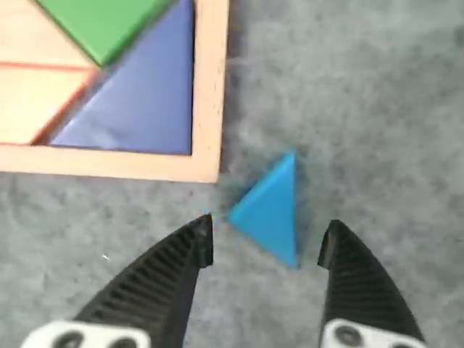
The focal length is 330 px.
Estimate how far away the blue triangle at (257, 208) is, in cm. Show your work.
Physical size ≈ 2.4 cm
Edges: (231, 210), (295, 207)
Size in the image = √((295 - 231)² + (210 - 207)²) = 64 px
Distance = focal length · physical size / size in the image = 330 · 2.4 / 64 = 12.4 cm
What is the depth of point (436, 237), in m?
0.13
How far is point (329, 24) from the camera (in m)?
0.11
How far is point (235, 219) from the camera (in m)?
0.12
